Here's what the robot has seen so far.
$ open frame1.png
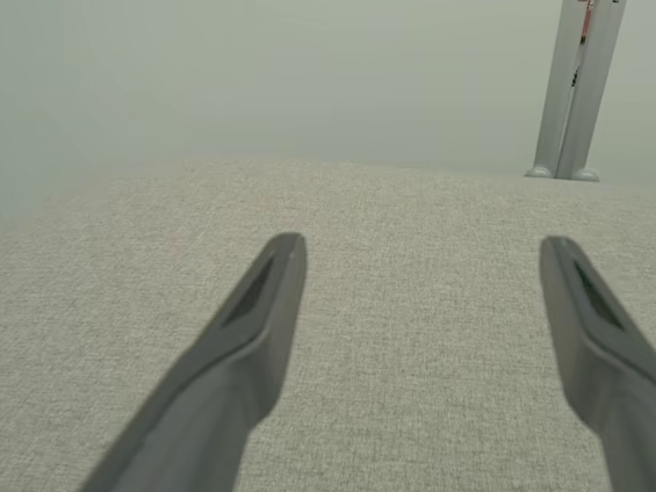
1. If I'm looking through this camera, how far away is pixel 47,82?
I'd estimate 79.5 centimetres.
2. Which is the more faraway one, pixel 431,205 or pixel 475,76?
My answer is pixel 475,76.
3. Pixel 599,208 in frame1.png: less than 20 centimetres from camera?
No
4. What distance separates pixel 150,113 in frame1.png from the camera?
Maybe 79.9 centimetres.
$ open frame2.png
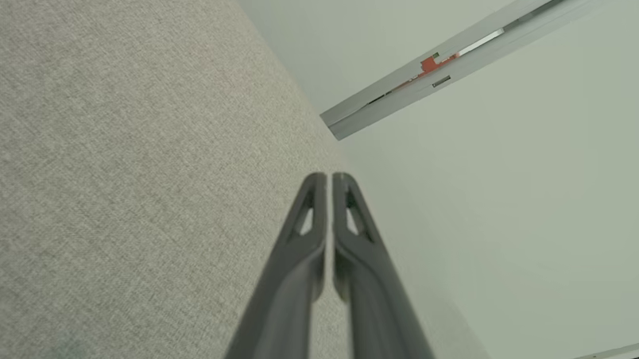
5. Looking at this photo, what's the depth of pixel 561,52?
Around 66.1 centimetres.
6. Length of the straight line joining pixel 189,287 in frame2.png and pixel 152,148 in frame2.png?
Somewhere around 7.8 centimetres.
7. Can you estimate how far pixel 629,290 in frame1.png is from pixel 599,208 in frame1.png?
Approximately 10.6 centimetres.
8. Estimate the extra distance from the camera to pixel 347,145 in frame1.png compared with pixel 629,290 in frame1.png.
Looks like 48.0 centimetres.
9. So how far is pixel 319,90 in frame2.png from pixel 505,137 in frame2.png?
About 37.8 centimetres apart.
